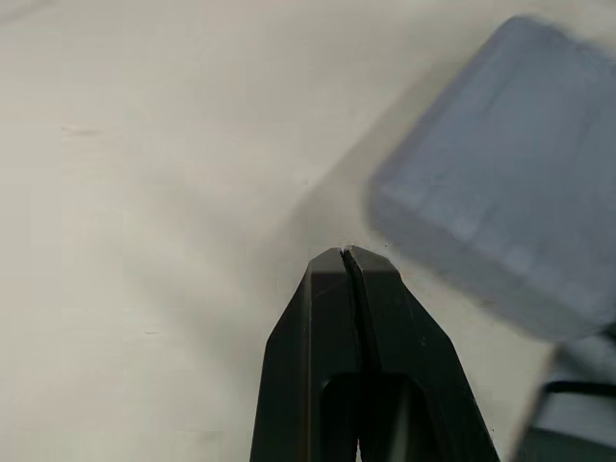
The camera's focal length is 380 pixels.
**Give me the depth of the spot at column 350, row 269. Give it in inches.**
3 in

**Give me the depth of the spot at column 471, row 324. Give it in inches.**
7 in

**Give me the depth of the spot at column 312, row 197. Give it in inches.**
8 in

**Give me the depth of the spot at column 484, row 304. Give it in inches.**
7 in

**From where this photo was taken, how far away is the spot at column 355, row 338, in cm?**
6 cm

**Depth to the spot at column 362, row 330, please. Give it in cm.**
6 cm

